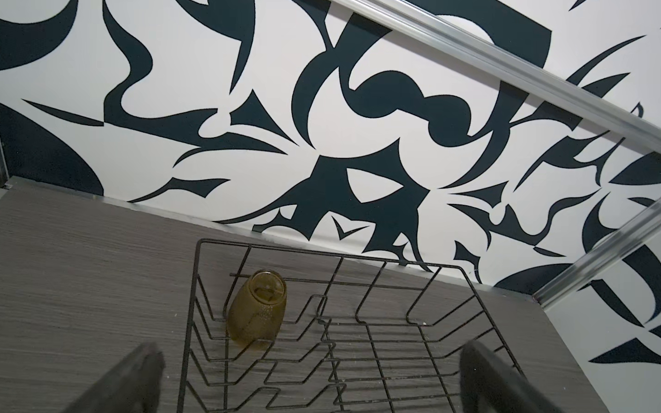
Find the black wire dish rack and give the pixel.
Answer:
(199, 284)

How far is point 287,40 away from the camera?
15.87 inches

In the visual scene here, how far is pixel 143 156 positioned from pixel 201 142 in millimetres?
100

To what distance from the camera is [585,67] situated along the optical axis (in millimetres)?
487

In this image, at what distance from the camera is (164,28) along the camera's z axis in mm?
369

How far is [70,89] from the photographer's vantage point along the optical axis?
1.303 ft

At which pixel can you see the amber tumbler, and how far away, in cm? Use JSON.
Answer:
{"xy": [257, 316], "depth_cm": 38.0}

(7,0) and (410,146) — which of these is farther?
(410,146)

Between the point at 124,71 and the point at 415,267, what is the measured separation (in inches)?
26.64

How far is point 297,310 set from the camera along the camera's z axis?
0.511 meters

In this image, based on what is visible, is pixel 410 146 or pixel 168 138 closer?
pixel 168 138

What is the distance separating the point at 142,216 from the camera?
0.493 metres

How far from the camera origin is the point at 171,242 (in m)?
0.489

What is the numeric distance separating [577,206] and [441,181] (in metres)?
0.325

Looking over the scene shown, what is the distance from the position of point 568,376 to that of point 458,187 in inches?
17.18

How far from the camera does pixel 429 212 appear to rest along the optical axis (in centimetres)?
64.9

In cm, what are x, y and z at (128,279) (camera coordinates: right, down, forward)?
(-28.7, 9.5, 42.1)

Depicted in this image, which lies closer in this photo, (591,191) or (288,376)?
(288,376)

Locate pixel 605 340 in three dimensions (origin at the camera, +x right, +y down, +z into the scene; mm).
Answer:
(615, 278, 767)
